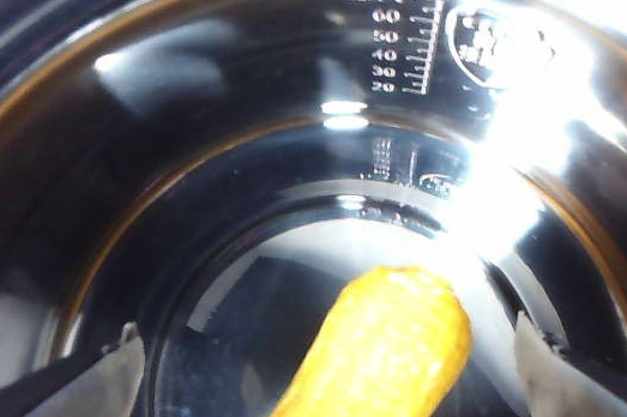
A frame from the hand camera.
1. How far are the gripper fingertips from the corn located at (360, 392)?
20 mm away.
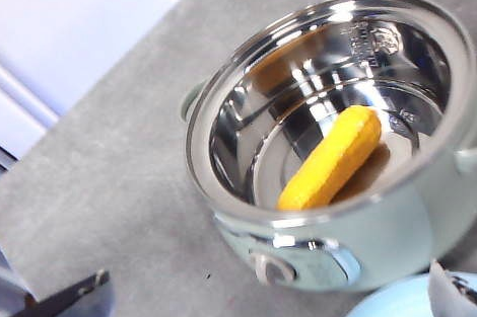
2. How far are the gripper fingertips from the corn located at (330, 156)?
269 mm away.
